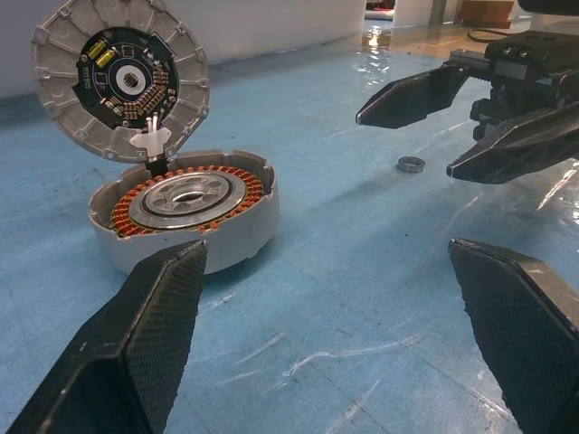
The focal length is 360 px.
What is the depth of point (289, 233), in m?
0.204
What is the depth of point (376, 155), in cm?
29.6
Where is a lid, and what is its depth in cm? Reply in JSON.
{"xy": [121, 65], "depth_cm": 19.4}
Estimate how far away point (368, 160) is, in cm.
28.6
